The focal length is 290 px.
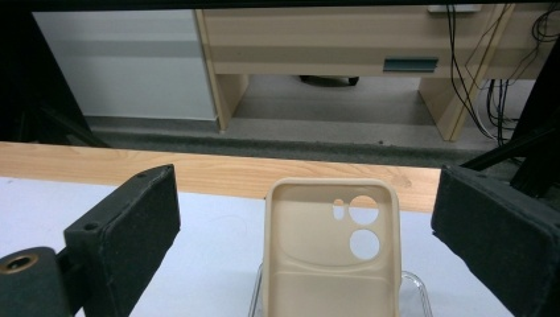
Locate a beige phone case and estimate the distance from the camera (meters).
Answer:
(330, 258), 0.178 meters

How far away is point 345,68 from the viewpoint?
1280 millimetres

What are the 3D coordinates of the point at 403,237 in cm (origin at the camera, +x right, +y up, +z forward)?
(12.1, -7.7, 27.8)

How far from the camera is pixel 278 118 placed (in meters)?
1.682

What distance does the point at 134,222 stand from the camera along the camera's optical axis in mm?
66

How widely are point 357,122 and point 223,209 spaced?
1.403m

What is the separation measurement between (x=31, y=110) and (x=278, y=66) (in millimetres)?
1071

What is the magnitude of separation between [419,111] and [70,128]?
1.790m

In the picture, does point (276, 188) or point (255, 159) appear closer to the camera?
point (276, 188)

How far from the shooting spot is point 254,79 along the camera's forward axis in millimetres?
2111

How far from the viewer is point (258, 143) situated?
150.2 centimetres

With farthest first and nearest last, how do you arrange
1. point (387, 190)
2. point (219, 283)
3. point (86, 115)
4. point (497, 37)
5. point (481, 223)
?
point (86, 115), point (497, 37), point (219, 283), point (387, 190), point (481, 223)

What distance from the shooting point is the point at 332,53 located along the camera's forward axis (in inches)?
49.06

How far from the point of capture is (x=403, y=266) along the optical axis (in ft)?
0.835

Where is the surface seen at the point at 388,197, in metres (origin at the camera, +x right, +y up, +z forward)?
(0.067, -0.024, 0.175)

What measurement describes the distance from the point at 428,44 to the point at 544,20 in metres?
0.377

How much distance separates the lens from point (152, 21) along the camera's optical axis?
1.252 metres

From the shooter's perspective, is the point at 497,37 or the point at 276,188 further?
the point at 497,37
